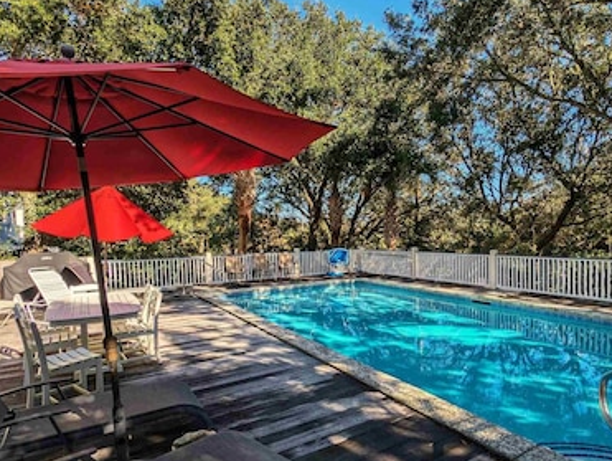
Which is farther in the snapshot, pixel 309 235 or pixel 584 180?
pixel 309 235

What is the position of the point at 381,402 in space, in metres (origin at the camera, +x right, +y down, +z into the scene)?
(0.66, 1.45, 3.65)

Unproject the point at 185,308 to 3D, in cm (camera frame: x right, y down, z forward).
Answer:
(-234, 159, 926)

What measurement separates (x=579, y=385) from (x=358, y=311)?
223 inches

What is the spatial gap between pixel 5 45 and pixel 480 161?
14298 millimetres

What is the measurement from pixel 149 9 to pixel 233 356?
1227 centimetres

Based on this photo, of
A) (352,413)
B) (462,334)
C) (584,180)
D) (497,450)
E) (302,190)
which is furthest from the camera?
(302,190)

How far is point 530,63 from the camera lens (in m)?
11.1

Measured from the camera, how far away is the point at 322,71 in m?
15.1

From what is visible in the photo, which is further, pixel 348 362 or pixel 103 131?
pixel 348 362

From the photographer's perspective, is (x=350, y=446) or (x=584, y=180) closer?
(x=350, y=446)

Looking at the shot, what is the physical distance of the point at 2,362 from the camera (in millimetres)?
5596

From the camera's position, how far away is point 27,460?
123 inches

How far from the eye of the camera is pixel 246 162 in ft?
10.6

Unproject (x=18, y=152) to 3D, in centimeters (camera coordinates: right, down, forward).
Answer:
(-201, -54, 347)

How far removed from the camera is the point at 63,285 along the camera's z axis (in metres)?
6.88

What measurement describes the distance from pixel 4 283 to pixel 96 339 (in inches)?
177

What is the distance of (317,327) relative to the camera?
9.37 meters

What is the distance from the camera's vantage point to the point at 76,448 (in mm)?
2964

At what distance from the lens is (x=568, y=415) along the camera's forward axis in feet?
14.9

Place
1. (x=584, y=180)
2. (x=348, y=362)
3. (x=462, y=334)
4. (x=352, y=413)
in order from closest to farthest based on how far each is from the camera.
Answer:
(x=352, y=413) < (x=348, y=362) < (x=462, y=334) < (x=584, y=180)

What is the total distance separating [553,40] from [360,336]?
319 inches

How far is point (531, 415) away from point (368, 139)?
1122 centimetres
